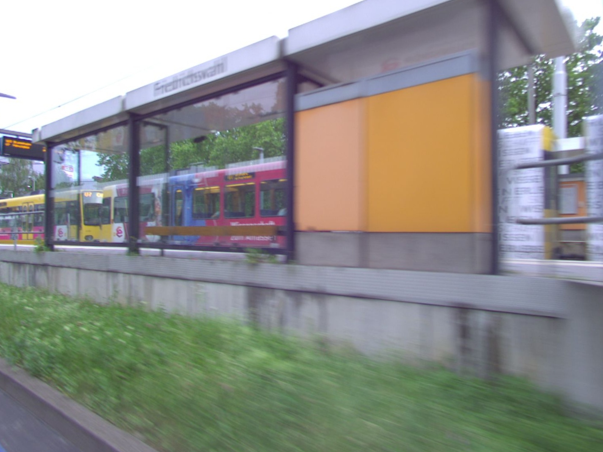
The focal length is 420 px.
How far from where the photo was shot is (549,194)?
3.24 metres

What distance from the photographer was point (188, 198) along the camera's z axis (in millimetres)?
15537

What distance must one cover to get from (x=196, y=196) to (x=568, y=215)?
1373cm

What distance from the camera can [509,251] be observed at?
3901mm

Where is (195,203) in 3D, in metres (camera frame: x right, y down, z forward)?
(-3.81, -0.80, 15.39)

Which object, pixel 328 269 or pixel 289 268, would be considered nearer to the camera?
pixel 328 269

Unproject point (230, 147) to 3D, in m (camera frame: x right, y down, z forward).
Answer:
(-6.47, -7.05, 38.99)

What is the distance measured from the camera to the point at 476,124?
3.57 meters

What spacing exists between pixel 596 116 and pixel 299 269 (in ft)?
10.2

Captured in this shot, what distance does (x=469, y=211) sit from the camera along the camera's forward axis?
3.58m

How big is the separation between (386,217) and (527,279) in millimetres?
1365

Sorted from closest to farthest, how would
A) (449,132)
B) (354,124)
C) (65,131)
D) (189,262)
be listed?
1. (449,132)
2. (354,124)
3. (189,262)
4. (65,131)

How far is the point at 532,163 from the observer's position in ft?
11.1

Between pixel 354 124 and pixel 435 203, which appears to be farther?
pixel 354 124

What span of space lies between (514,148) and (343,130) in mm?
1731

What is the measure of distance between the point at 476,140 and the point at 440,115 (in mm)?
416

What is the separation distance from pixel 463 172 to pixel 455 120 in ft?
1.49

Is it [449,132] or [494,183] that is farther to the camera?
[449,132]

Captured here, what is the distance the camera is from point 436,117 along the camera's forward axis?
3.78 metres

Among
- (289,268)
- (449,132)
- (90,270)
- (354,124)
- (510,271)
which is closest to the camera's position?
(510,271)

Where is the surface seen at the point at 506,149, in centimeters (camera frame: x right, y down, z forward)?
(166, -60, 339)

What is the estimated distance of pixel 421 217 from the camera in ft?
12.7

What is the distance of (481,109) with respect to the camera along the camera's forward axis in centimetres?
357
